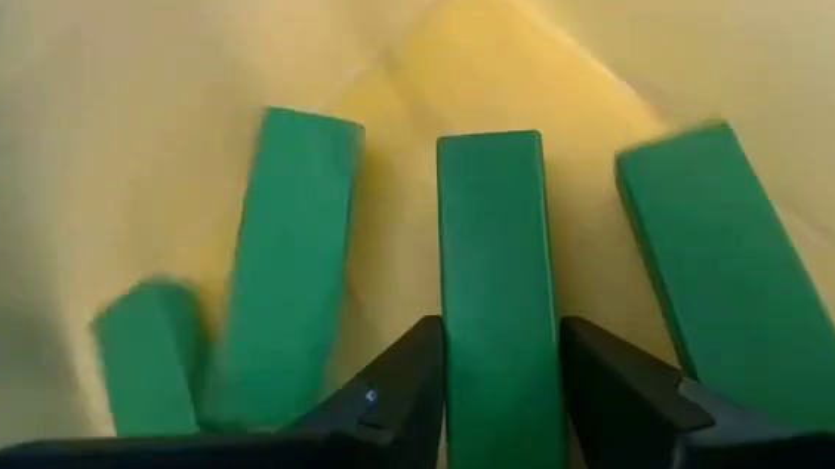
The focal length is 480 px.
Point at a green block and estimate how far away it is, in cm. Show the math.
Location: (754, 333)
Endpoints: (671, 332), (803, 266)
Size in pixels = √((803 - 671)² + (332 - 266)²) = 148 px
Real size ≈ 2.5 cm
Depth = focal length × real size / size in pixels = 480 × 2.5 / 148 = 8.1 cm
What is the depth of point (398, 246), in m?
0.13
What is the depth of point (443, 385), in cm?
9.3
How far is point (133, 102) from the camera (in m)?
0.17
